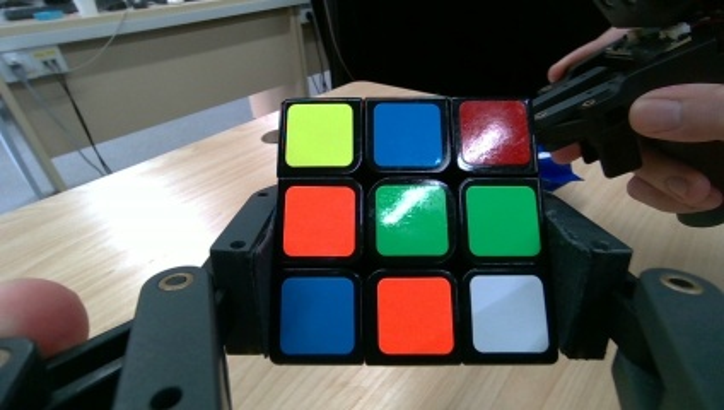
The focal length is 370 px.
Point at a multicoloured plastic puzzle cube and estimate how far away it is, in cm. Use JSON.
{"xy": [410, 226], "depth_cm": 8.7}
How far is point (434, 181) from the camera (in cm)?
8.9
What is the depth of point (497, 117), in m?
0.09
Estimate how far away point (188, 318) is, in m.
0.06
